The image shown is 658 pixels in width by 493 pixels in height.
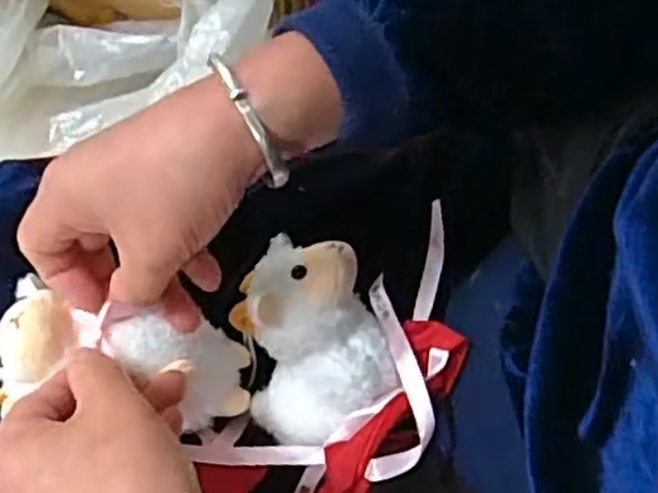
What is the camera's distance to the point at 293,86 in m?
0.324

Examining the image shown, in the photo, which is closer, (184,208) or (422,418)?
(184,208)

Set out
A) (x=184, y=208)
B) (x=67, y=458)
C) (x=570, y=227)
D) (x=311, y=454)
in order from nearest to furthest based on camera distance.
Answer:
1. (x=67, y=458)
2. (x=184, y=208)
3. (x=570, y=227)
4. (x=311, y=454)

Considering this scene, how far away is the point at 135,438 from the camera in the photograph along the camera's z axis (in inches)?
11.84

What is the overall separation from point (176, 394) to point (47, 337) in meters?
0.065

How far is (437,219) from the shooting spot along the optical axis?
17.35 inches

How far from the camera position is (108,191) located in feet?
1.089

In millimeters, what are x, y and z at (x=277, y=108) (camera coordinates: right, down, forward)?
(-21, -55, 325)

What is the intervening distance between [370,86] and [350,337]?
13.7 cm

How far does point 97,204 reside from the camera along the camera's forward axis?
0.335m

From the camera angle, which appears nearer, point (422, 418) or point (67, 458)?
point (67, 458)

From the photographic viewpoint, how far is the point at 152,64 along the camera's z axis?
704 millimetres

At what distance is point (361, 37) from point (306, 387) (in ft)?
0.590

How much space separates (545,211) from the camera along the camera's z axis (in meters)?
0.399

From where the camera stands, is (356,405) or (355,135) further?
(356,405)

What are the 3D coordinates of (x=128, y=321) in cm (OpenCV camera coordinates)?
(-9.6, 3.6, 39.2)

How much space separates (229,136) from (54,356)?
0.142 meters

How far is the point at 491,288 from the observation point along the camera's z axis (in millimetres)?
421

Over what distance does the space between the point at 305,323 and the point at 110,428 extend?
0.123m

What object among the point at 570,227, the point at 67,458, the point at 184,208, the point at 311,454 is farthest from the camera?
the point at 311,454

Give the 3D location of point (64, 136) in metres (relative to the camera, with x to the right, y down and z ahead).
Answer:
(-0.221, -0.092, 0.682)

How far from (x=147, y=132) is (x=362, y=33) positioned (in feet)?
0.314

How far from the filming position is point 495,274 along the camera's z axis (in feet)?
1.389
